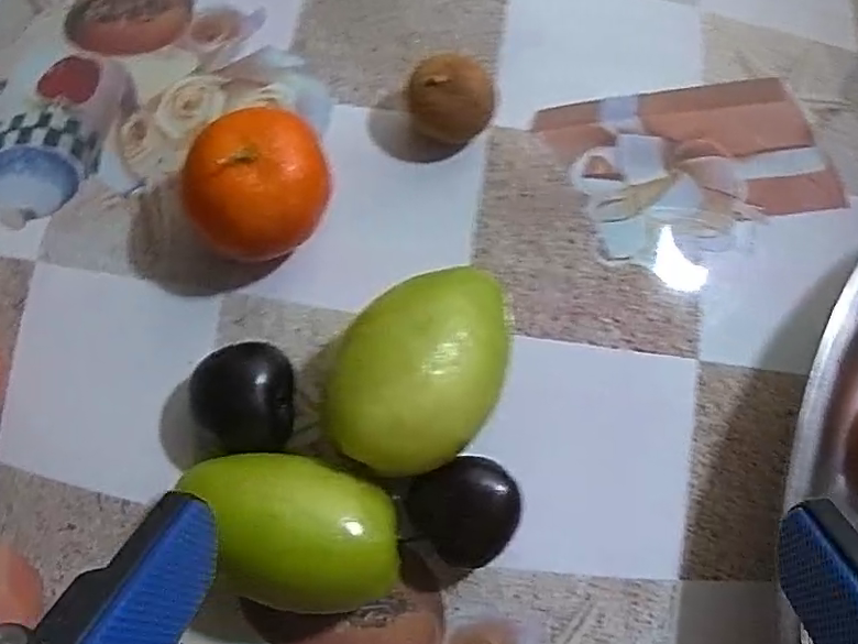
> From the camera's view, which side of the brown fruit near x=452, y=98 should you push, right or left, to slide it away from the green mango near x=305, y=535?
left
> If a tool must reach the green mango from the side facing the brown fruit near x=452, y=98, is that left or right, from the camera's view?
right
